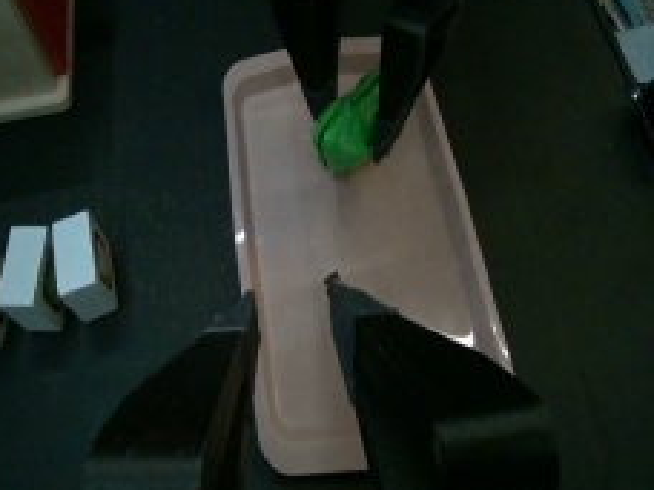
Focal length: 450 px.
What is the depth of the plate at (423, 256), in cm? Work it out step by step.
Physical size ≈ 16.1 cm
Edges: (238, 271), (477, 242)
Size in pixels = √((477 - 238)² + (271 - 242)²) = 241 px
Distance from the camera = focal length × physical size / size in pixels = 450 × 16.1 / 241 = 30.1 cm
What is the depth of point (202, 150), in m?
0.346
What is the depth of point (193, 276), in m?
0.314
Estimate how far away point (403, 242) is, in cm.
31.7
